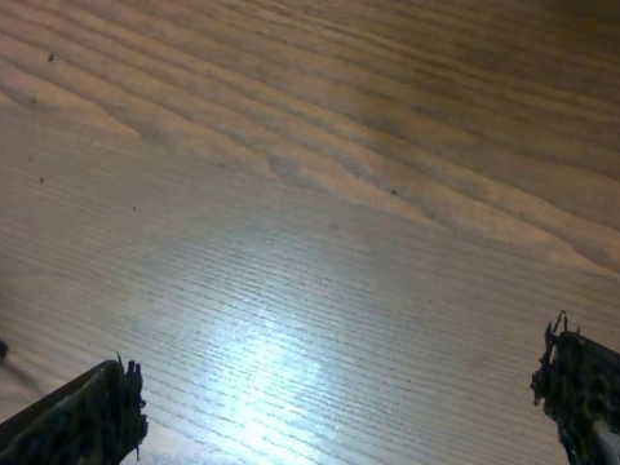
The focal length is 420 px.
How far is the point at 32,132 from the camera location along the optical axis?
10.24 inches

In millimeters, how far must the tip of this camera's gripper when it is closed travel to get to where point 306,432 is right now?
185

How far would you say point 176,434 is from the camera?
26.9 cm

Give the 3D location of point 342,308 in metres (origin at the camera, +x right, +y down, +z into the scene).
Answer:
(0.020, 0.044, 0.246)

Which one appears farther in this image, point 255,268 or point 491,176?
point 255,268

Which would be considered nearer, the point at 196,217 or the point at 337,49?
the point at 337,49

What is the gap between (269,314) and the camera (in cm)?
25.3

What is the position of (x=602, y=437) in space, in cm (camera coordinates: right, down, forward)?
(4.8, 3.4, 6.7)

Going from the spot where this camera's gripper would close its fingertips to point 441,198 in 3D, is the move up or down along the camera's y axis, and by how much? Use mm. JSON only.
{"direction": "up", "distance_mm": 54}

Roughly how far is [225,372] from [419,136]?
0.597 ft

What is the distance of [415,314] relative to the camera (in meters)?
0.241

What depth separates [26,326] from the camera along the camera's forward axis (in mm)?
275

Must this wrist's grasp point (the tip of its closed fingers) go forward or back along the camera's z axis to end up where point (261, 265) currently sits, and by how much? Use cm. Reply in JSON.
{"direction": "forward", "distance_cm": 15.5}

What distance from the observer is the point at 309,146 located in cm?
23.9

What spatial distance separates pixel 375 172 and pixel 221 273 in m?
0.109

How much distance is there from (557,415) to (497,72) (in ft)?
0.637

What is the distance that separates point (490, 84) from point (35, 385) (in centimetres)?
33.6

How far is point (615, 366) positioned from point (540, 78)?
0.197m

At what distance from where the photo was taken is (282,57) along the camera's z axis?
0.773 ft

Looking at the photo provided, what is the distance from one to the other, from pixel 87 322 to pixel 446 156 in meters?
0.241

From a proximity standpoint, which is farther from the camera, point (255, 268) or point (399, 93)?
point (255, 268)

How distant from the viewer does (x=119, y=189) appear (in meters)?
0.257

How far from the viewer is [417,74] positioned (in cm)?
22.7

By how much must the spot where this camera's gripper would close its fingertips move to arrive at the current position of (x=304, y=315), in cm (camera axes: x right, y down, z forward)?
(-0.6, 1.5, 15.5)

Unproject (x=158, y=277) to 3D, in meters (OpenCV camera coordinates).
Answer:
(-0.093, 0.027, 0.259)
